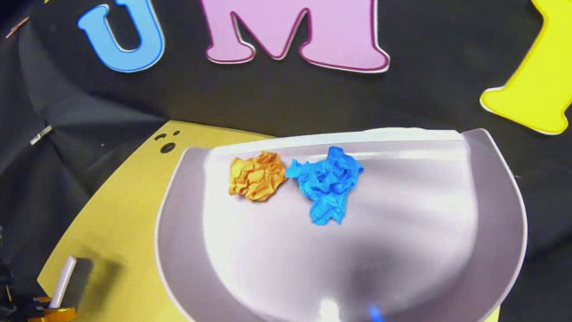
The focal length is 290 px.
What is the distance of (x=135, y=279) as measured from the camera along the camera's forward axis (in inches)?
18.90

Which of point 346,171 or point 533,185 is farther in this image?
point 533,185

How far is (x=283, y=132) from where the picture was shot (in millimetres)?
670

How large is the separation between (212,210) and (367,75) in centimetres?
34.1

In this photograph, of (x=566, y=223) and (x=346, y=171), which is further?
(x=566, y=223)

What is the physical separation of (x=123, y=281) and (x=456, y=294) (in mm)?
618

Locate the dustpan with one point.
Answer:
(342, 253)

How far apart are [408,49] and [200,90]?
47.0 centimetres

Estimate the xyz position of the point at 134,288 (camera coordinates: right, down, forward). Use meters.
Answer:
(-0.331, 0.266, 0.464)

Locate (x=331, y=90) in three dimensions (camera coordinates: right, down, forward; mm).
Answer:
(73, -142, 471)

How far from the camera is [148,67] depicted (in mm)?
603

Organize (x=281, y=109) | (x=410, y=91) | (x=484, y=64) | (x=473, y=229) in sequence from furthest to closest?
(x=281, y=109) > (x=410, y=91) > (x=484, y=64) > (x=473, y=229)

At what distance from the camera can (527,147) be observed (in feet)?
1.08

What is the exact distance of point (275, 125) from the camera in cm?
65.8

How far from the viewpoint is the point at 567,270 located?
338mm

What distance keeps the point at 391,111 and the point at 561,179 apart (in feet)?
1.12

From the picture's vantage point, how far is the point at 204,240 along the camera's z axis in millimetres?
172

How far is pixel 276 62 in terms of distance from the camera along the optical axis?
18.53 inches
